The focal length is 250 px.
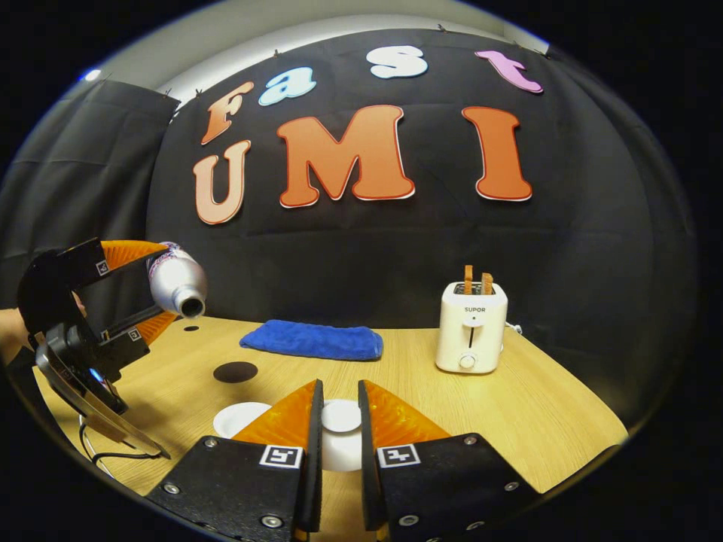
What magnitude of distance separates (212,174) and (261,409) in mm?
834

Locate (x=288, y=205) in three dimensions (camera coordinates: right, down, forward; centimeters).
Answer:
(-19.1, -19.9, 60.0)

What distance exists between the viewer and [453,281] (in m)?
0.538

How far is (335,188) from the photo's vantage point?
55.8cm

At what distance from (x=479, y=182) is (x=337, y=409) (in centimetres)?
54.0

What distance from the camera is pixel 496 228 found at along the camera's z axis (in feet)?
1.560

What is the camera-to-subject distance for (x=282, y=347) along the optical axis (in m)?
0.483

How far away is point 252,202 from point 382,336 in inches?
21.91

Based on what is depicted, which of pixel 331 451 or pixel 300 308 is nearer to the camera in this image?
pixel 331 451

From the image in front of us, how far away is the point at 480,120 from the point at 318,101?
18.00 inches

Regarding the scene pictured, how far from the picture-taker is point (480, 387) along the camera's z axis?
1.007 feet

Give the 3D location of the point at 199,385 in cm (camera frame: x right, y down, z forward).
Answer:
(-28.4, 23.2, 31.0)

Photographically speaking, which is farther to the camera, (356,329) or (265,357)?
(356,329)

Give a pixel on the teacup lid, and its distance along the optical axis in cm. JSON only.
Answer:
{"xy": [341, 415], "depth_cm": 10.5}

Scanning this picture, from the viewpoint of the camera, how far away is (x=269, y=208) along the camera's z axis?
617mm

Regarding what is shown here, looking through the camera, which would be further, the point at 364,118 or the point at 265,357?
the point at 364,118

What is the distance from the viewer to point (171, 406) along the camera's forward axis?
229 mm

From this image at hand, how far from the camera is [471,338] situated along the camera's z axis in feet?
1.109
